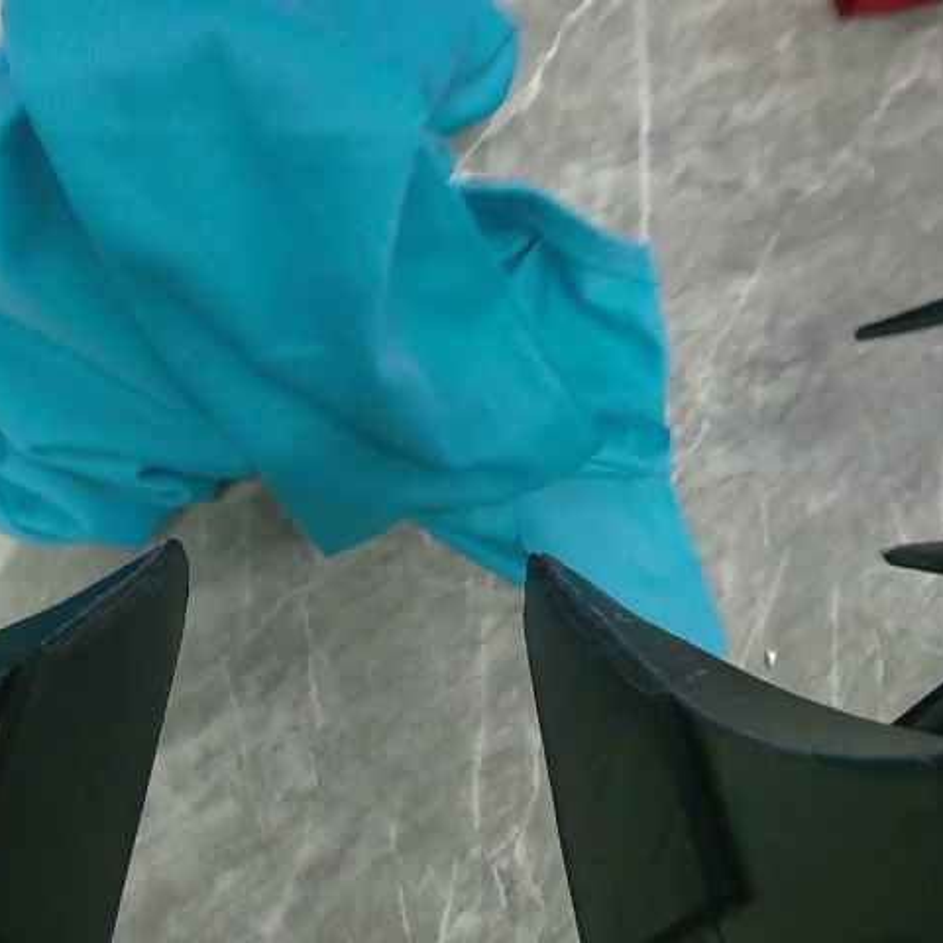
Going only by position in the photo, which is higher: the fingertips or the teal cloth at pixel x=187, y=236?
The teal cloth at pixel x=187, y=236
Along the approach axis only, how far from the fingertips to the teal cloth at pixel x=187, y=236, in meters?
0.063 meters
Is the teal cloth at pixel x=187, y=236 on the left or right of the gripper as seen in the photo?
Left
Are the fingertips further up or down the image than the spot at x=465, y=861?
Up
